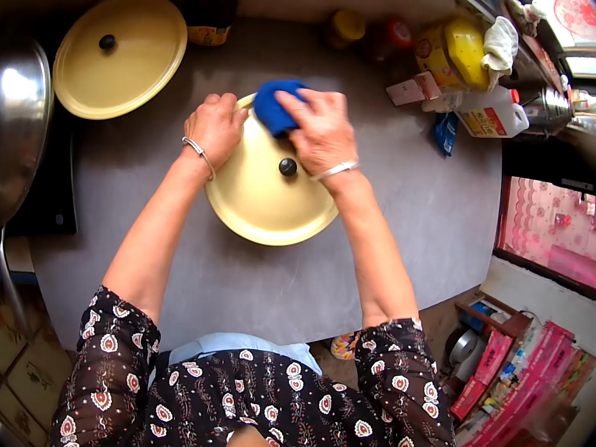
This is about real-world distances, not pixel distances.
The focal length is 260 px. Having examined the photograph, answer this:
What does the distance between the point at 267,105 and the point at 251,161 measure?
0.081m

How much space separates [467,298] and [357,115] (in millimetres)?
2556

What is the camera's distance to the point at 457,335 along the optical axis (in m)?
2.253

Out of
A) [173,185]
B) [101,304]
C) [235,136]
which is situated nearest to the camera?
[101,304]

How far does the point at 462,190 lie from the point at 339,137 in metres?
0.615

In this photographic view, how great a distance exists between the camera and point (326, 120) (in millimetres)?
290

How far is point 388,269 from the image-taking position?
1.010 feet

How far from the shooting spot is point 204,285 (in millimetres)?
490

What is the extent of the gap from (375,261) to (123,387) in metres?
0.304

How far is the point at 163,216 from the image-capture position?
0.253 meters

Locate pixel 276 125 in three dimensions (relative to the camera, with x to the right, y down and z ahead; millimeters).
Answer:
(-26, -127, 315)

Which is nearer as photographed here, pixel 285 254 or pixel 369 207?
pixel 369 207

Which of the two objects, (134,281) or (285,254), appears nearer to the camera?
(134,281)

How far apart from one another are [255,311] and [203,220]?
232 millimetres

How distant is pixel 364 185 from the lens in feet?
1.009

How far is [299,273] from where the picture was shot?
559mm

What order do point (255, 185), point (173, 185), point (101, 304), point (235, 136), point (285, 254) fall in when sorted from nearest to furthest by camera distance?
1. point (101, 304)
2. point (173, 185)
3. point (235, 136)
4. point (255, 185)
5. point (285, 254)

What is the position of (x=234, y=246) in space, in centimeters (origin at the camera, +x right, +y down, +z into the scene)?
(-12.5, 4.6, 49.4)

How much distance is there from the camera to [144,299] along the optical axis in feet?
0.783

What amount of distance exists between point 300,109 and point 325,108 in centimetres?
3.1

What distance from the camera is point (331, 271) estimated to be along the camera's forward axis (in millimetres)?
587

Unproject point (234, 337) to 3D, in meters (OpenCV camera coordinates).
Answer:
(-0.114, 0.217, 0.441)

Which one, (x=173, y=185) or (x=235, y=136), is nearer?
(x=173, y=185)
